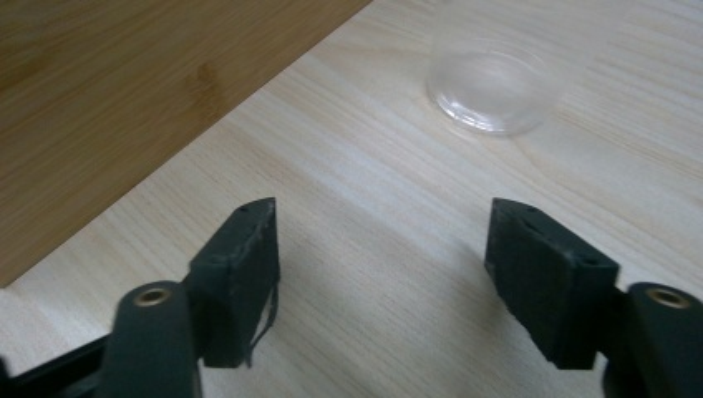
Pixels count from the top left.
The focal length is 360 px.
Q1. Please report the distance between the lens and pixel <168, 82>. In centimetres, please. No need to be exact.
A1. 11cm

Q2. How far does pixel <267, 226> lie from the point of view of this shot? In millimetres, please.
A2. 82mm

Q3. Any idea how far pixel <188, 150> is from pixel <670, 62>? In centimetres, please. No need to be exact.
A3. 20cm

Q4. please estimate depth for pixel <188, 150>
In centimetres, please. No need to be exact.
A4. 13cm

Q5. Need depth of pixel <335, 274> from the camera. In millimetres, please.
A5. 107mm

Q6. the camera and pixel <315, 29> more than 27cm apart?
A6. no

